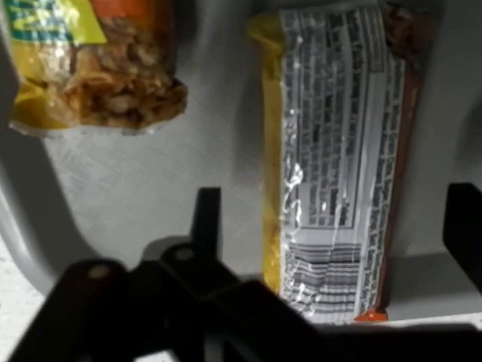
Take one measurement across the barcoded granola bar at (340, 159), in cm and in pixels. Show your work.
Physical size ≈ 4.3 cm
Endpoints: (264, 164), (405, 156)
Apparent size = √((405 − 264)² + (164 − 156)²) = 141 px
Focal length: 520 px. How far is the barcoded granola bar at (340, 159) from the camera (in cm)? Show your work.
Depth = focal length × physical size / apparent size = 520 × 4.3 / 141 = 15.9 cm
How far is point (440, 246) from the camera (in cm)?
20.9
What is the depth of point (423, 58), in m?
0.17
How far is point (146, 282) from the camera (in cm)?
11.7
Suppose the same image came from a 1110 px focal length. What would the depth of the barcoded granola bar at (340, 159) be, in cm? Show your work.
Depth = focal length × physical size / apparent size = 1110 × 4.3 / 141 = 33.9 cm
